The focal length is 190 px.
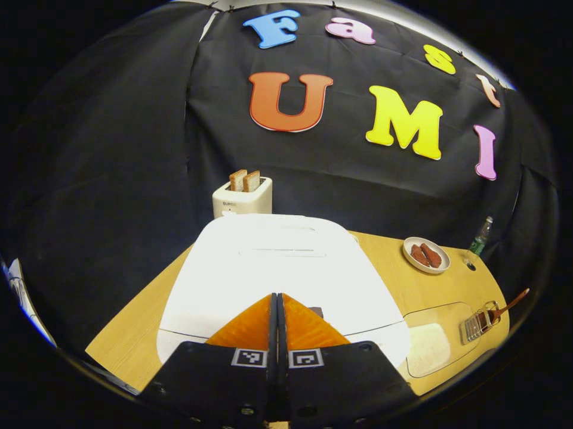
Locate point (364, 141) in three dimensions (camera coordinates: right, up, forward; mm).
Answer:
(279, 296, 591)

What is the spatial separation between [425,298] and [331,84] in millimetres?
796

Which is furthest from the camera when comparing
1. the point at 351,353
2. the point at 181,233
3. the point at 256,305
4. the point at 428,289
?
the point at 181,233

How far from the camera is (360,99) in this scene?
522 millimetres

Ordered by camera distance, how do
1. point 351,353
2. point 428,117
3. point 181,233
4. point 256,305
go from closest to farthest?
point 351,353 < point 256,305 < point 428,117 < point 181,233

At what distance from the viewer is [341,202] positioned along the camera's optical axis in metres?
0.706

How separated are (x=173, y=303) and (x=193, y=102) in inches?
31.12

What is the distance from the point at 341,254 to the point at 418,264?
361 millimetres

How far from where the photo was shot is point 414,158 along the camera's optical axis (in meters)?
0.574

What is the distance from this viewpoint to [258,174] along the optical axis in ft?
1.735

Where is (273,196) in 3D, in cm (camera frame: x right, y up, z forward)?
(-4.9, 8.0, 73.0)

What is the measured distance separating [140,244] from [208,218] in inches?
13.68

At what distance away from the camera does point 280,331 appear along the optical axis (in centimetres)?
9.3

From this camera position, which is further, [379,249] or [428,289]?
[379,249]

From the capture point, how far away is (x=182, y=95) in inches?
20.63

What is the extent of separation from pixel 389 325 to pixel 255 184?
47.6cm

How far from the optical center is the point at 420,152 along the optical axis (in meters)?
0.557

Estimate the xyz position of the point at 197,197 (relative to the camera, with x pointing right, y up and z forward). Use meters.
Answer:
(-0.396, 0.087, 0.778)

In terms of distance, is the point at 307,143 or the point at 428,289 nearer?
the point at 428,289

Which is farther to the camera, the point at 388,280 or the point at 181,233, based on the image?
the point at 181,233

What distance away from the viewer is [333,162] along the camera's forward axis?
0.642m

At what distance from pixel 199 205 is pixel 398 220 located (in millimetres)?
867

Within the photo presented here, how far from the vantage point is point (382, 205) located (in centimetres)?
68.1
